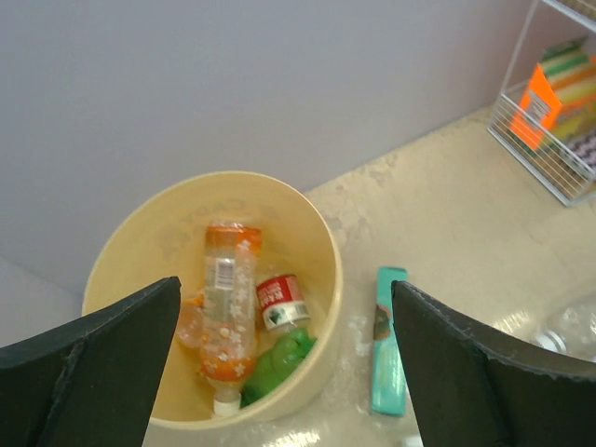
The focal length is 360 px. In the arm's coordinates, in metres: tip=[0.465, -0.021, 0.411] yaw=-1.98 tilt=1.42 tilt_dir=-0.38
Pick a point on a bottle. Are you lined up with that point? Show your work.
Bottle: at (233, 244)
Spot straight below the gripper: (346, 404)
Offset right in the image ≈ -0.102 m
Offset up in the image ≈ 0.141 m
Image right, in the arm's axes = (cos(yaw), sin(yaw)) = (cos(-1.98), sin(-1.98)) = (-0.398, -0.917)
Image up, in the arm's axes = (-sin(yaw), cos(yaw)) = (0.917, -0.398)
Move = offset right × image right + offset up × image up = -0.102 × (-0.398, -0.917) + 0.141 × (0.917, -0.398) = (0.170, 0.037) m
Target = tip + move = (0.465, -0.021) + (0.170, 0.037) = (0.635, 0.016) m
Length of the move = √(0.170² + 0.037²) = 0.174 m
Lined up (within 0.02 m)? 0.174 ≥ 0.02, so no
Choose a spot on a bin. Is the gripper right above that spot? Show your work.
Bin: at (155, 244)
Spot straight below the gripper: (346, 404)
Offset right in the image ≈ -0.189 m
Offset up in the image ≈ 0.145 m
Image right, in the arm's axes = (cos(yaw), sin(yaw)) = (cos(-1.98), sin(-1.98)) = (-0.398, -0.917)
Image up, in the arm's axes = (-sin(yaw), cos(yaw)) = (0.917, -0.398)
Move = offset right × image right + offset up × image up = -0.189 × (-0.398, -0.917) + 0.145 × (0.917, -0.398) = (0.208, 0.116) m
Target = tip + move = (0.465, -0.021) + (0.208, 0.116) = (0.673, 0.095) m
Length of the move = √(0.208² + 0.116²) = 0.238 m
Lined up (within 0.02 m)? 0.238 ≥ 0.02, so no
